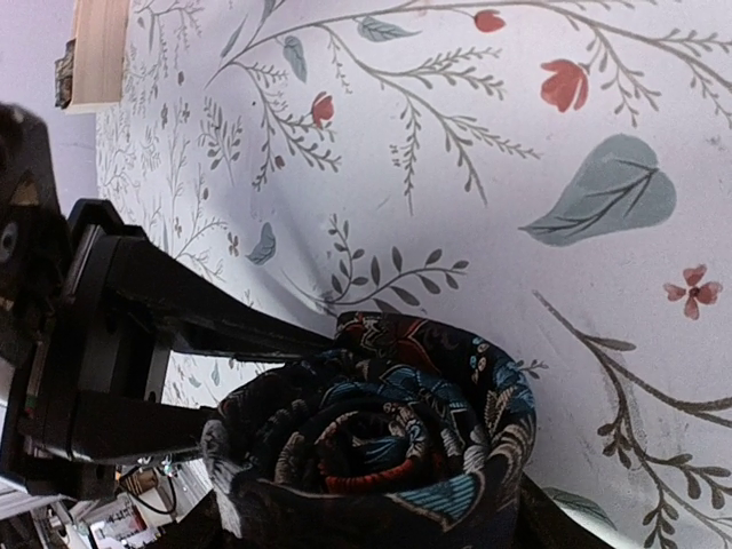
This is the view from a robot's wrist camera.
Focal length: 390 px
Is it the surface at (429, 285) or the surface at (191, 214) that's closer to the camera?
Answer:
the surface at (429, 285)
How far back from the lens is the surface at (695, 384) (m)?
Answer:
Somewhere near 0.059 m.
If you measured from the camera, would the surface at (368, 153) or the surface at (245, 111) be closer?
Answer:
That's the surface at (368, 153).
